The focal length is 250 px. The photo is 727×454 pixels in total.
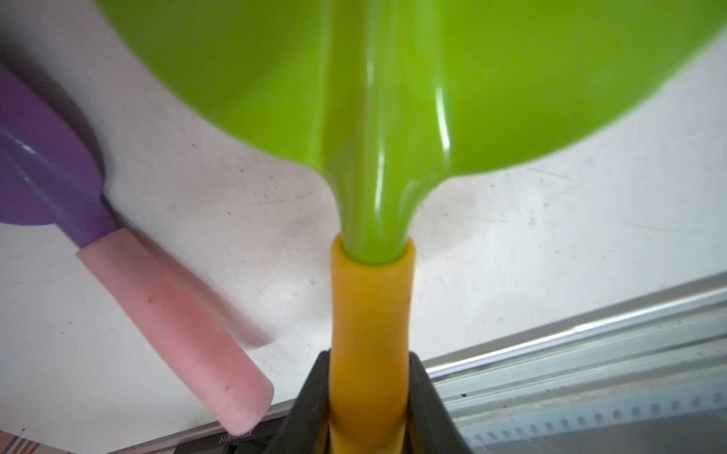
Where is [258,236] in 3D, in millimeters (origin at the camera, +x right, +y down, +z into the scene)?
(-44, 5, 107)

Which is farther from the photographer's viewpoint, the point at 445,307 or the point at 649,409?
the point at 649,409

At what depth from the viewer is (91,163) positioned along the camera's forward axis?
0.279 feet

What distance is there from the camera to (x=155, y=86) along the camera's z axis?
0.250 ft

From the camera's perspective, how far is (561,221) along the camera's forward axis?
98 millimetres

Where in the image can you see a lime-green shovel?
(393, 98)

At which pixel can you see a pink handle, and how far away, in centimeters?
(168, 314), 10.4 centimeters

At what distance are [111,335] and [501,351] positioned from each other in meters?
0.232

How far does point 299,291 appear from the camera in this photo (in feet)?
0.409

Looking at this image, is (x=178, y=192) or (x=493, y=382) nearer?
(x=178, y=192)

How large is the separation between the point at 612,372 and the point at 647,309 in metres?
0.057

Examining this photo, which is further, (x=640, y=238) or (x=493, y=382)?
(x=493, y=382)

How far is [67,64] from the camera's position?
0.074m

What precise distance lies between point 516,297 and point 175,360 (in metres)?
0.155

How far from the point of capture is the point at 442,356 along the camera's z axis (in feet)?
0.503

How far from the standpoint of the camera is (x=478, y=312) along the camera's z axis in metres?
0.129

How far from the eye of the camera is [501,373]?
0.161m

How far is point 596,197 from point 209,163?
139 mm

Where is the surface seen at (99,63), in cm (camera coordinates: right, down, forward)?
(-7.7, -4.3, 7.4)
